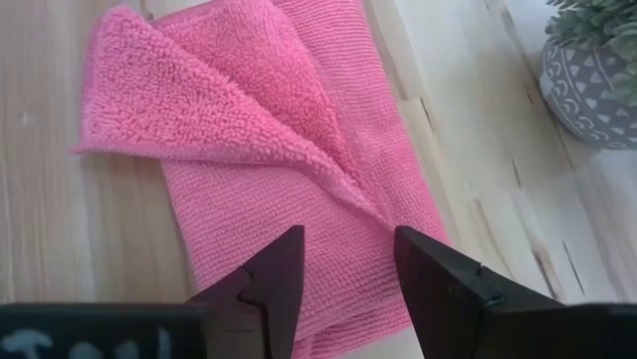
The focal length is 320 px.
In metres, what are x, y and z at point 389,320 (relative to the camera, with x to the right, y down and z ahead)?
(0.027, 0.054, 0.125)

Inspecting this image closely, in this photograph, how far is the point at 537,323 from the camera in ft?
0.15

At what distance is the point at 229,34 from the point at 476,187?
0.481ft

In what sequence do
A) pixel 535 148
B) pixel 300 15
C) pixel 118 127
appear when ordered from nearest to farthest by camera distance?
pixel 118 127 → pixel 300 15 → pixel 535 148

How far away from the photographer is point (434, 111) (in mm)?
184

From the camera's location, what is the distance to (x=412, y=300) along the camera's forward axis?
0.295 ft

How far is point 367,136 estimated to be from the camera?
14.4 centimetres

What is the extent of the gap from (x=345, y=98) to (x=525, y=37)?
0.526 ft

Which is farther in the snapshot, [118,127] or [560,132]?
[560,132]

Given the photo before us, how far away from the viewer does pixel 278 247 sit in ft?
0.28

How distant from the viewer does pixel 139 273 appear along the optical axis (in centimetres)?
12.8

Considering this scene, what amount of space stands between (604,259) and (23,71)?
311mm

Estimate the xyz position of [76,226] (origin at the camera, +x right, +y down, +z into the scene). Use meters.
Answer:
(-0.096, 0.018, 0.126)

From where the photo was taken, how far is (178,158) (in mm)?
122

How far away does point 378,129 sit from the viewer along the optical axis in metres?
0.15

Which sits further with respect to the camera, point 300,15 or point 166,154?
point 300,15

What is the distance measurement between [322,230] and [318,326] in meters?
0.03

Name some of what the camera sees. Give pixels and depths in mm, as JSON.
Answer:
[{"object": "pink towel", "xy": [289, 150], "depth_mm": 122}]
